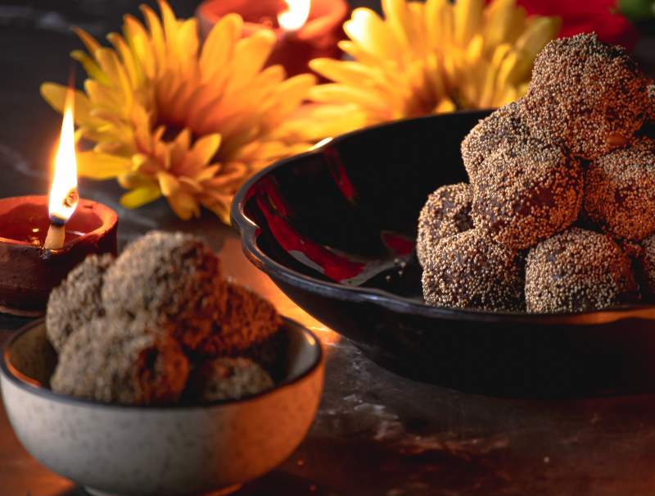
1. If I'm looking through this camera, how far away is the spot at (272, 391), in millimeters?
470
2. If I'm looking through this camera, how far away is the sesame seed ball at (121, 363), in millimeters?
468
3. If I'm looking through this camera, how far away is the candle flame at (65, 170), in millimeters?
581
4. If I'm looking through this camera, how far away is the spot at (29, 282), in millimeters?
606
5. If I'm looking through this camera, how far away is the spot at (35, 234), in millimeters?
639
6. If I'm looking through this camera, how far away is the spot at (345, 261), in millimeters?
652
